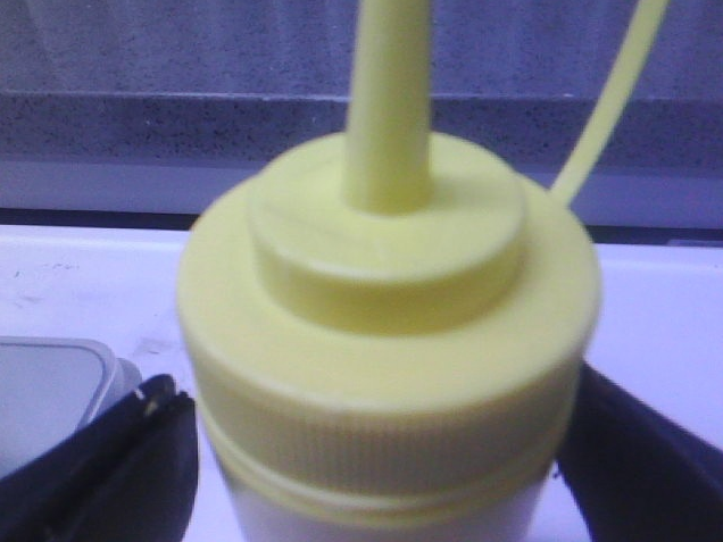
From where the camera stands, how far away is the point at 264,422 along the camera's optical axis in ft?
0.214

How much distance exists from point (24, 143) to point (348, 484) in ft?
1.127

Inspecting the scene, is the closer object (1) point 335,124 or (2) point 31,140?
(1) point 335,124

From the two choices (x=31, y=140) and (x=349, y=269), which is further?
(x=31, y=140)

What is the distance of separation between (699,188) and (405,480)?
318 millimetres

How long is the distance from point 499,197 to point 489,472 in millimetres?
34

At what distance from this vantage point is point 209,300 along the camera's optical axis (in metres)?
0.072

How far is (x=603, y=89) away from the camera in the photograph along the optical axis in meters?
0.291

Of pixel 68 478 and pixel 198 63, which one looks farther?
pixel 198 63

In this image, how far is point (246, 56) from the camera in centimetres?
34.6

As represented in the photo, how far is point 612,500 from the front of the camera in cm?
9.3

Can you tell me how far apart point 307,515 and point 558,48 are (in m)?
0.342

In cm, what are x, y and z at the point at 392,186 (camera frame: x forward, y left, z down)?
(6.8, -0.4, -1.0)

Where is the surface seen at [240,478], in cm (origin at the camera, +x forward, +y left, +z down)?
(7.8, 1.7, 2.9)

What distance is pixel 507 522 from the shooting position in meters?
0.081

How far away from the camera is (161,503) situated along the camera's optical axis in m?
0.103

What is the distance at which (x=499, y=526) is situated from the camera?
0.260 feet
